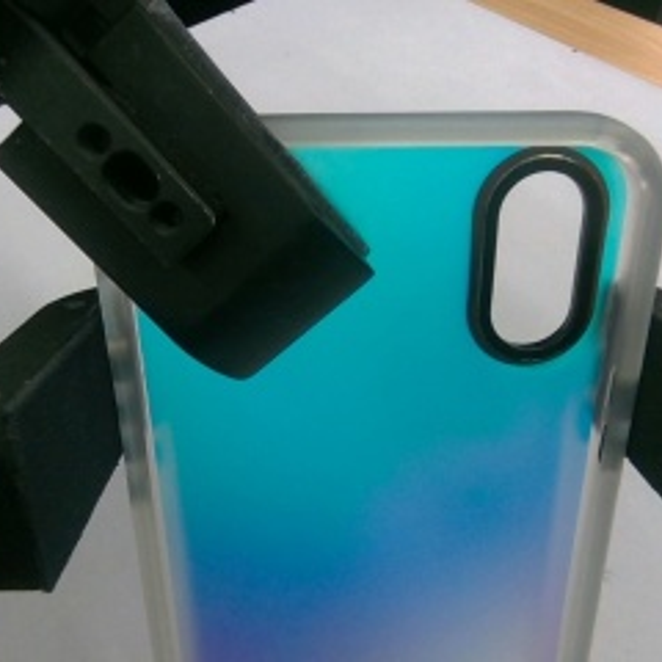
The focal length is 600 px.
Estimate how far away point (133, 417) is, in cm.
8.3
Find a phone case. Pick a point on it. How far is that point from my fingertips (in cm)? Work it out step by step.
Where the fingertips would meet: pixel (369, 365), depth ≈ 11.2 cm
Phone case: pixel (373, 489), depth ≈ 8.4 cm
Forward = object depth − fingertip depth = 8.4 − 11.2 = -2.8 cm
Right of the fingertips ≈ -0.2 cm
Down from the fingertips ≈ 1.6 cm
Distance = √(forward² + right² + down²) = √((-2.8)² + (-0.2)² + 1.6²) = 3.2 cm
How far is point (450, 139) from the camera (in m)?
0.064
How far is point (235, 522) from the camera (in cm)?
8.7
